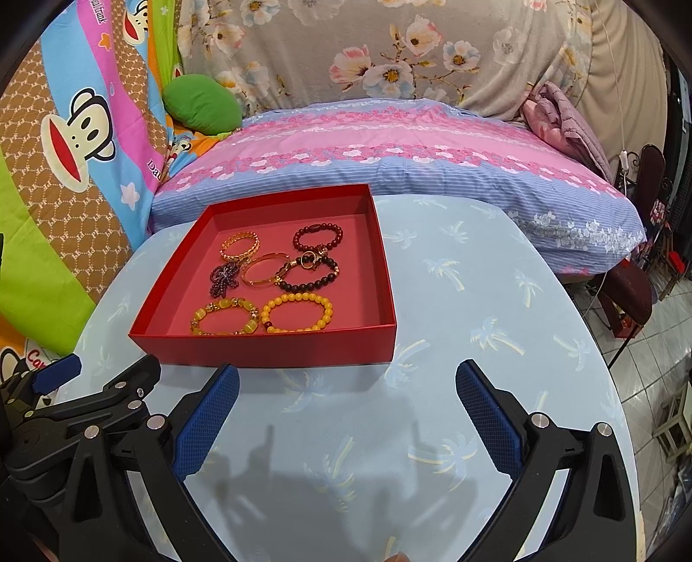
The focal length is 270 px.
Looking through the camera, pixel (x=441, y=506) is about 128 mm away.
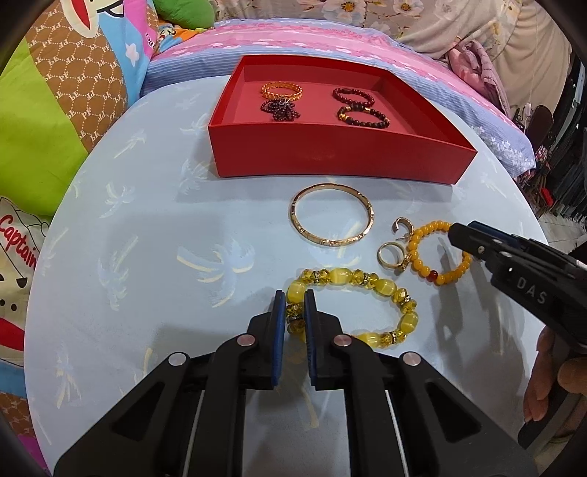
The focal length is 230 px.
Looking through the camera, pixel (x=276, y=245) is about 145 mm away.
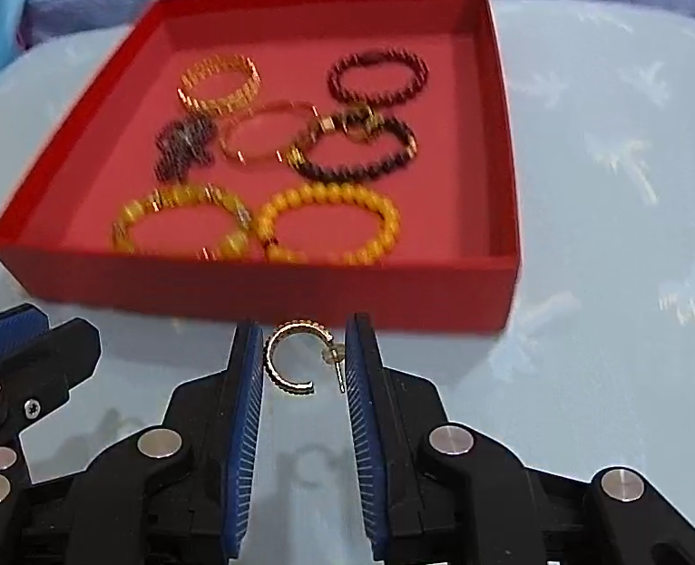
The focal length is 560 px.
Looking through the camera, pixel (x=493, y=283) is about 199 mm away.
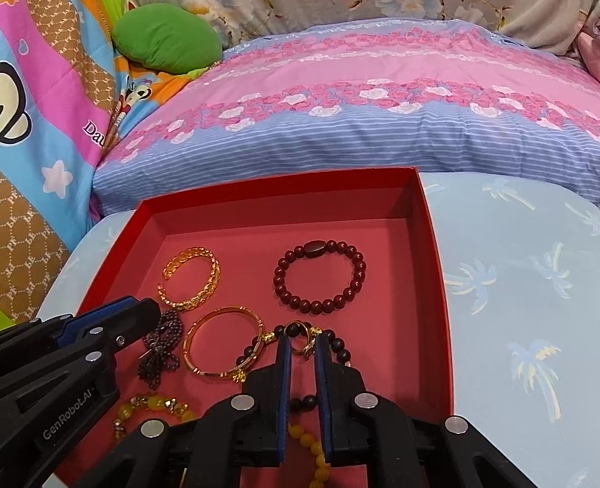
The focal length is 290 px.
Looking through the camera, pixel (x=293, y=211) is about 233 mm away.
